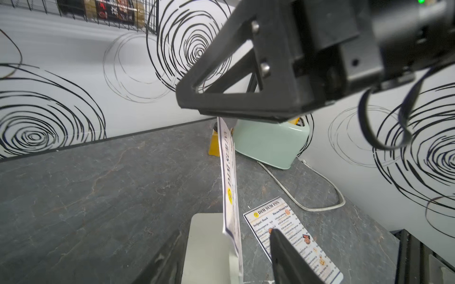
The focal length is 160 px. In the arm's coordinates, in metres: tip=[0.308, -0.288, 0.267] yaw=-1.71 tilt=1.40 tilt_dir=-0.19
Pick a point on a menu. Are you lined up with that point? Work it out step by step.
Menu: pixel (274, 215)
Spot straight below the gripper: (223, 238)
Gap right in the picture ≈ 0.205 m
Gap up in the picture ≈ 0.183 m
Picture right, in the arm's axes = (cos(yaw), sin(yaw)) = (cos(-1.71), sin(-1.71)) = (-0.139, -0.990)
Picture up, in the arm's axes = (-sin(yaw), cos(yaw)) = (0.990, -0.139)
Move = gap right × picture right + gap up × picture up = 0.205 × (-0.139, -0.990) + 0.183 × (0.990, -0.139) = (0.153, -0.228) m
Goal = tip + move = (0.308, -0.288) + (0.153, -0.228) = (0.461, -0.516) m
Distance to move = √(0.153² + (-0.228)²) = 0.275 m
Lined up (within 0.02 m)? 0.275 ≥ 0.02, so no
